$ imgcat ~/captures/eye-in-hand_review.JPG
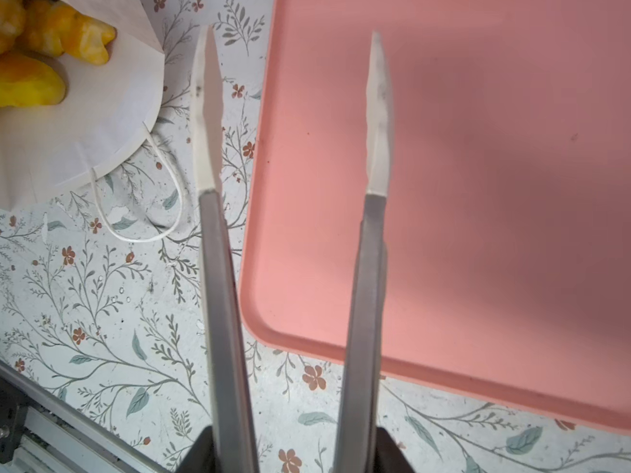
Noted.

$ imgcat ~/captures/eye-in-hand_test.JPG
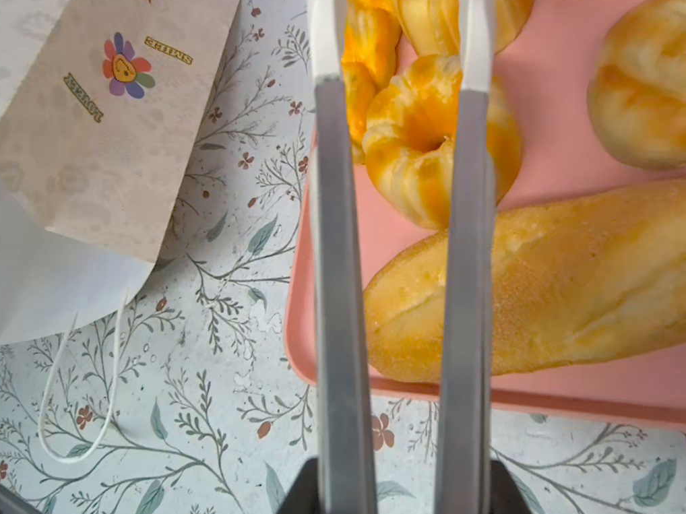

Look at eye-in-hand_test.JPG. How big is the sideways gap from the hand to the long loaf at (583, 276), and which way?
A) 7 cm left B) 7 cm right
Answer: B)
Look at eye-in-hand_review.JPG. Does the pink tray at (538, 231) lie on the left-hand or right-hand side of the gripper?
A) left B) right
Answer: B)
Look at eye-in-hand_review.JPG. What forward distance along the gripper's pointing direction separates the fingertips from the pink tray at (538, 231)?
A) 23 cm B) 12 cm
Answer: B)
